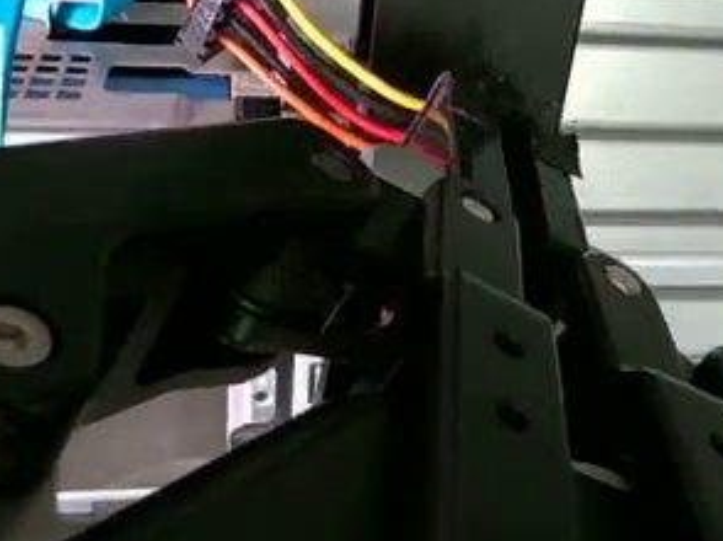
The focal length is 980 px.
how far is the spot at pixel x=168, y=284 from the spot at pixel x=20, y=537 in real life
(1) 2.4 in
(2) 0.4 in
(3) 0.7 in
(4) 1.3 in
4
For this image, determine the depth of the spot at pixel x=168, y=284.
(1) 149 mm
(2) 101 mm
2
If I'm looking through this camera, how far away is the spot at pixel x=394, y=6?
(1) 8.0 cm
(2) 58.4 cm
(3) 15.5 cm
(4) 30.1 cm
3
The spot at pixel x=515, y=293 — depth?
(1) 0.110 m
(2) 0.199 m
1
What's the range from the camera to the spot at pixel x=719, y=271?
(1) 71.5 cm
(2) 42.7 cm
2
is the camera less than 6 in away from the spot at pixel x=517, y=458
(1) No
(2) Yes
2
